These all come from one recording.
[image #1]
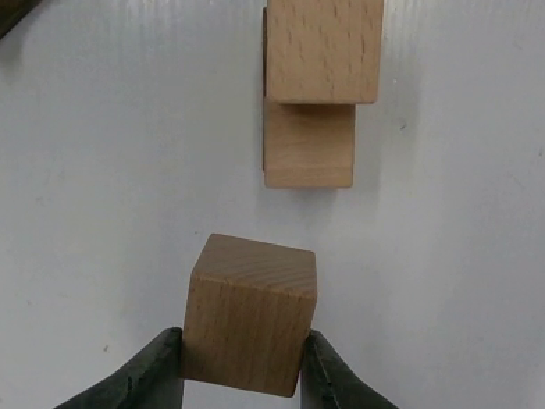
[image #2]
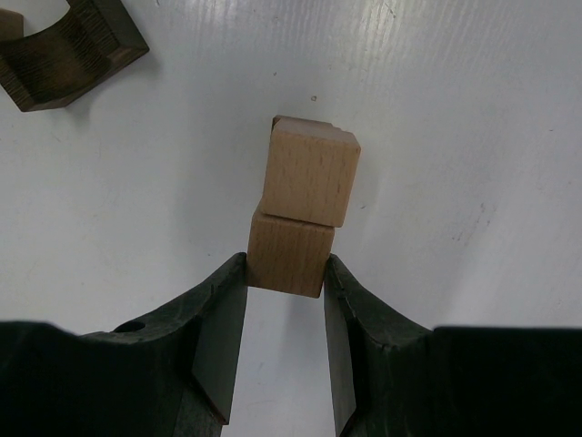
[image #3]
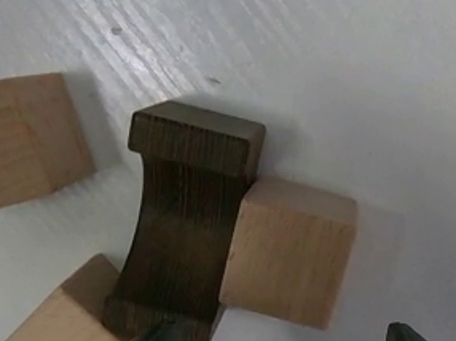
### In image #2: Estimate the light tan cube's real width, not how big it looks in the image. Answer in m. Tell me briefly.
Approximately 0.029 meters.

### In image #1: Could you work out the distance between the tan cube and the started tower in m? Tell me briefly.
Straight line: 0.063 meters.

